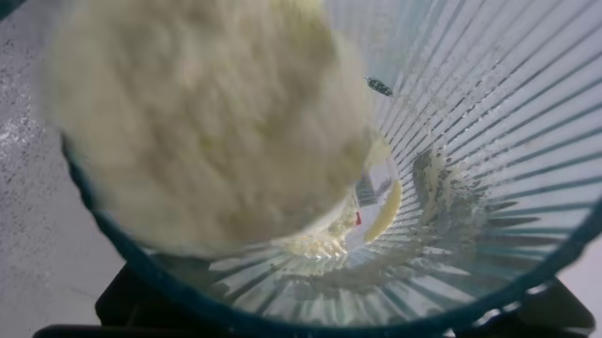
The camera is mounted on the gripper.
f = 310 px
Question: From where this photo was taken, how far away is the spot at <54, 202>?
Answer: 30.3cm

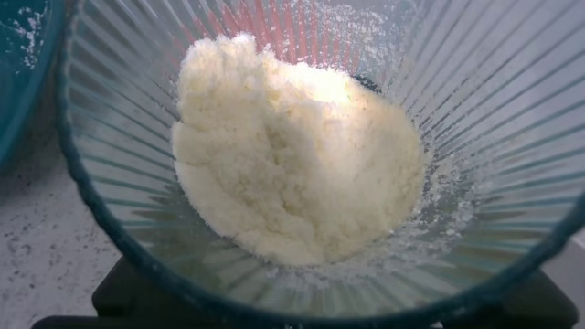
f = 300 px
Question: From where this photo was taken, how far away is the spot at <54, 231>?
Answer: 21.4cm

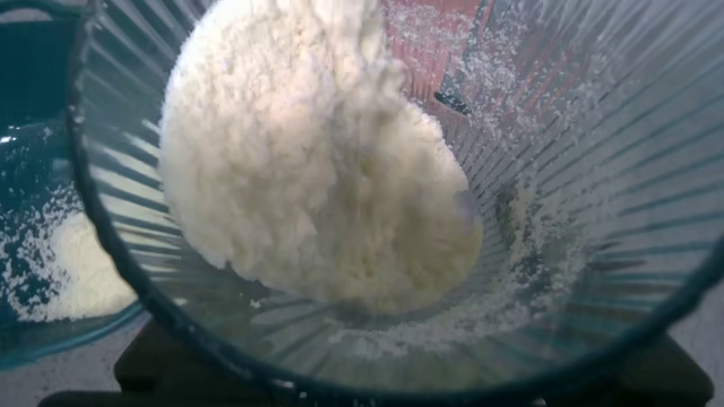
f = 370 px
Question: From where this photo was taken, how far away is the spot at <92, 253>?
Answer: 24.4cm

